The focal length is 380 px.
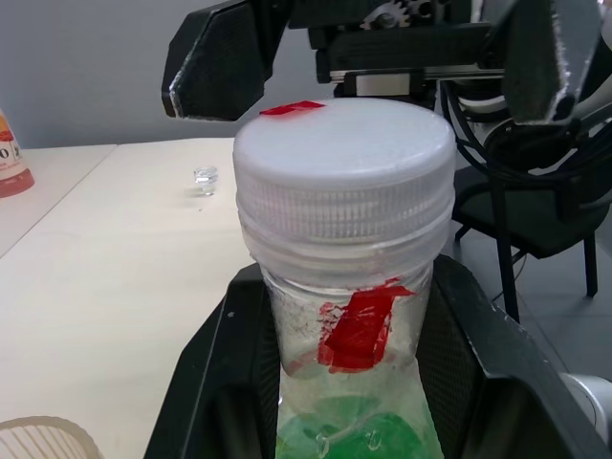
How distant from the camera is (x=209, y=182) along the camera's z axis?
47.8cm

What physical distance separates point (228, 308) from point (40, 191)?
0.549 metres

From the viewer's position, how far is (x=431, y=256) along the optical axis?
0.062 metres

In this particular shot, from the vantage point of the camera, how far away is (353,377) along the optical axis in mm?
76

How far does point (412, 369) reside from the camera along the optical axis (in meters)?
0.078

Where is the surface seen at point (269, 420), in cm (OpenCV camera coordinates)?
(-0.6, 3.2, 6.4)

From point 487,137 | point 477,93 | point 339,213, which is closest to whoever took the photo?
point 339,213

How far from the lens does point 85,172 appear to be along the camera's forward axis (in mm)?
541

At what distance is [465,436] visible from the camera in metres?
0.063

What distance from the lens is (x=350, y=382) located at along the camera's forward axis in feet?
0.256

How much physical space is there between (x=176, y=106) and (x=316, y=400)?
65 mm

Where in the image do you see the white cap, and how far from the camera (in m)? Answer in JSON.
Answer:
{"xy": [343, 163], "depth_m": 0.055}

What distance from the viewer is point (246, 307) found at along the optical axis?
0.067m

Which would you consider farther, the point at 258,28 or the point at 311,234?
the point at 258,28

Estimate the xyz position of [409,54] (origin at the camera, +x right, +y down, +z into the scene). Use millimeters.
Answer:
(30, -51, 109)

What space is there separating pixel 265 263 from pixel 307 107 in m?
0.033

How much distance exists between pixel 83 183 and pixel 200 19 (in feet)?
1.697

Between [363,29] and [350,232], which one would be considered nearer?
[350,232]
